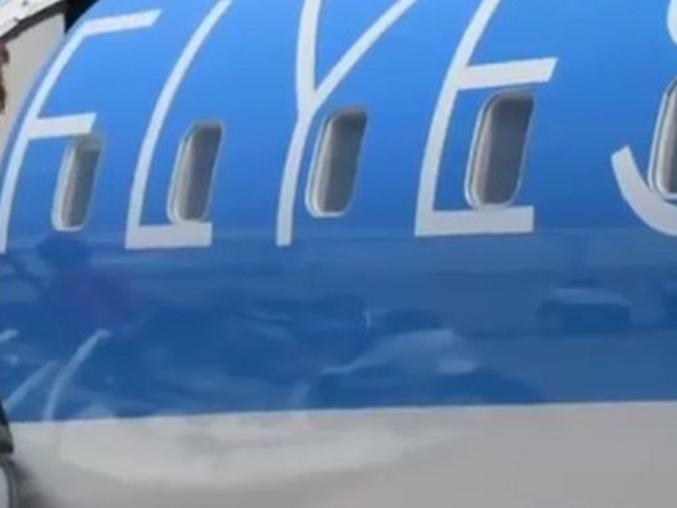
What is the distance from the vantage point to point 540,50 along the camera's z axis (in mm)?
8932

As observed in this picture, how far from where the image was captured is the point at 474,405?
8.89 meters

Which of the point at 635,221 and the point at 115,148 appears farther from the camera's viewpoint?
the point at 115,148

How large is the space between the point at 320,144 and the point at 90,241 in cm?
150

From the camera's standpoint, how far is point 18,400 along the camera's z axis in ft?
36.5

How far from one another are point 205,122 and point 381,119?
118 centimetres

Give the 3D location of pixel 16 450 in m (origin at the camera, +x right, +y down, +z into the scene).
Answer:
(-1.34, 0.82, 11.15)

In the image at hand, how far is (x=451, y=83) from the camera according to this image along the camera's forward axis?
9327 mm

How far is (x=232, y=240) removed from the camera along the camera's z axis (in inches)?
399

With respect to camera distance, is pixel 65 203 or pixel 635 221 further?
pixel 65 203

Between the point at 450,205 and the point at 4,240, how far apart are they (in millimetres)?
2859

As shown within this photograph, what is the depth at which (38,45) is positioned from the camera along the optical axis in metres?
13.4

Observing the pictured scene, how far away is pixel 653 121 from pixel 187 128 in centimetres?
273

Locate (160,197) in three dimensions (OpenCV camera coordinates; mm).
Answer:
(-708, -226, 10601)

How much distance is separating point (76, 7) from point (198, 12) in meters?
1.99

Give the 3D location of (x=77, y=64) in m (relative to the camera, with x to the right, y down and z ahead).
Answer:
(-1.15, -0.83, 11.69)

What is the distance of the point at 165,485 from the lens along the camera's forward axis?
1046cm

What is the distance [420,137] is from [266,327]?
3.29 ft

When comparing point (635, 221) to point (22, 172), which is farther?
point (22, 172)

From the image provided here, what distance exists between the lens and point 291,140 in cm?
999

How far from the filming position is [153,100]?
1095 cm
